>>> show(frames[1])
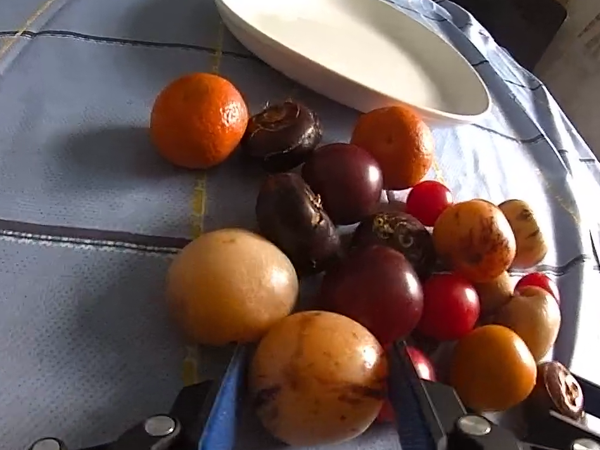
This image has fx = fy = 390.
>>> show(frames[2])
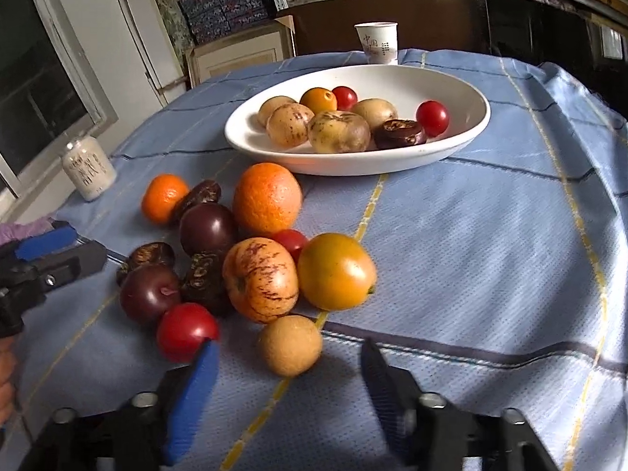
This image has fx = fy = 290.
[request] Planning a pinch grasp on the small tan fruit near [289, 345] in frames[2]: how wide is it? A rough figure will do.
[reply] 3 cm
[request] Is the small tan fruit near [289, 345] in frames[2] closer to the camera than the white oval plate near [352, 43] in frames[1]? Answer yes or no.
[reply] Yes
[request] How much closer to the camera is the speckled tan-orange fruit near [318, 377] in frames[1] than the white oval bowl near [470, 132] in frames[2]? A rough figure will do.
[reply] 6 cm
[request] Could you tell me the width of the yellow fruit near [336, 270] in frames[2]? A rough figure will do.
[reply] 4 cm
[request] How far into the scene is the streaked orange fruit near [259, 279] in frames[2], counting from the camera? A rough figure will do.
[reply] 13 cm
